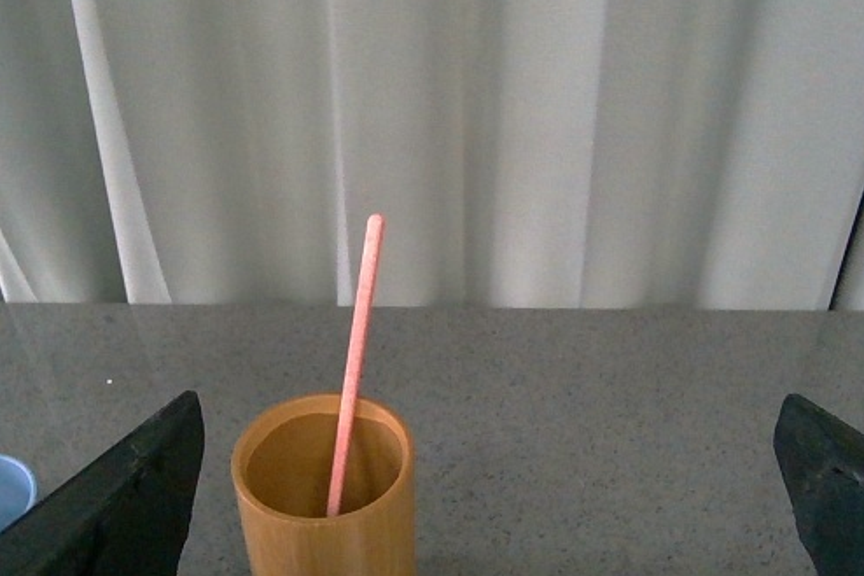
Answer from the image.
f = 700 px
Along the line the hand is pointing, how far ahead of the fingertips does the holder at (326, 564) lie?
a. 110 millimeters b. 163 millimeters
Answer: a. 110 millimeters
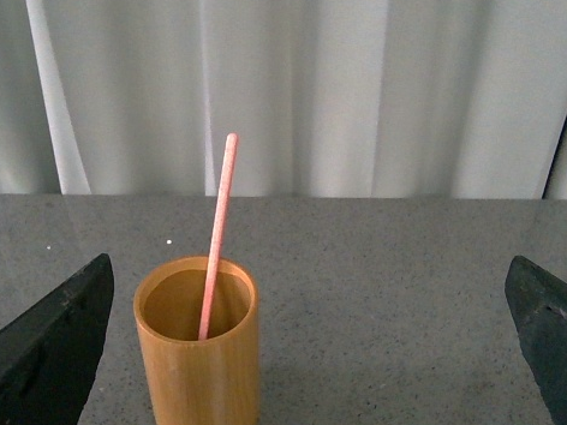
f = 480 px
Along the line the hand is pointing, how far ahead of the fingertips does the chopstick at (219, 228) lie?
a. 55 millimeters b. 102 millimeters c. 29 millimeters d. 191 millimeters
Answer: d. 191 millimeters
